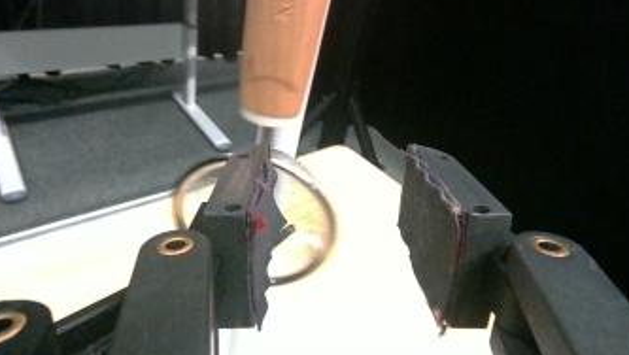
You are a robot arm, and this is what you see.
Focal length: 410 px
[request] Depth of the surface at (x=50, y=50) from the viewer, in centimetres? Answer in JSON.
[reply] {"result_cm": 140.1}
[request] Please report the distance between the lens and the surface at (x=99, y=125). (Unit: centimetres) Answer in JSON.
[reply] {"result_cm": 162.4}
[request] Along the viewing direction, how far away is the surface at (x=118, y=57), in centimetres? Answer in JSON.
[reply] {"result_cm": 156.1}
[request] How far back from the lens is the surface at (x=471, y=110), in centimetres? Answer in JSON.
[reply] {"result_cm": 108.1}
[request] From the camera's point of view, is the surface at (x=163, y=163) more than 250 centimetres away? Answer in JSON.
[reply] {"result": false}
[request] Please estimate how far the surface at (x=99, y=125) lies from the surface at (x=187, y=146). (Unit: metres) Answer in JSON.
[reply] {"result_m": 0.372}
